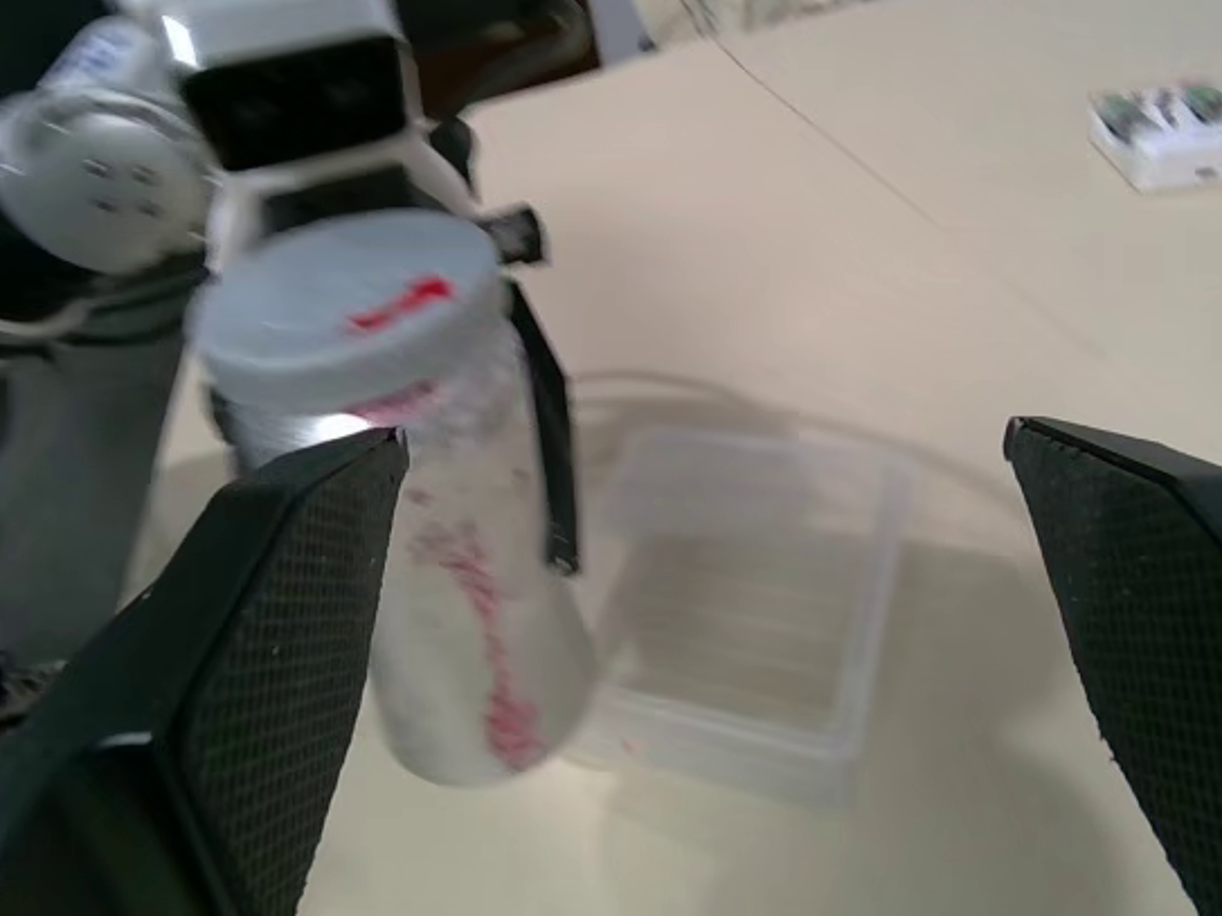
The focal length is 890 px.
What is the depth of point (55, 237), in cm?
25.6
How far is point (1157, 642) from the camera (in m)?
0.074
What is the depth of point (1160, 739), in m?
0.074
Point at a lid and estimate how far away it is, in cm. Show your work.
Position in the image: (352, 309)
Endpoints: (199, 354), (498, 267)
Size in the image = sqrt((498 - 199)^2 + (354 - 267)^2) = 311 px
Physical size ≈ 4.7 cm
Distance = focal length * physical size / size in the image = 890 * 4.7 / 311 = 13.5 cm
